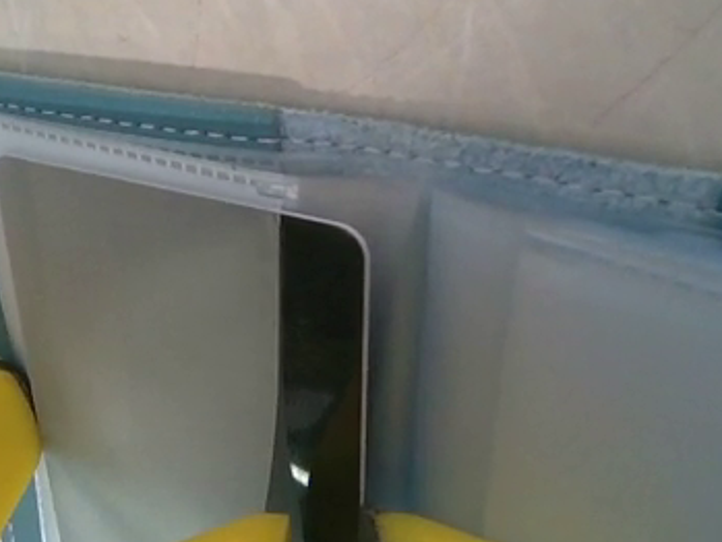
### depth from camera for point (518, 149)
Answer in mm. Leave out the unit.
76

### How far back from the lens is point (464, 329), in mm? Leave out the unit.
82

### Check whether point (669, 350) lies at a greater depth than point (410, 503).
no

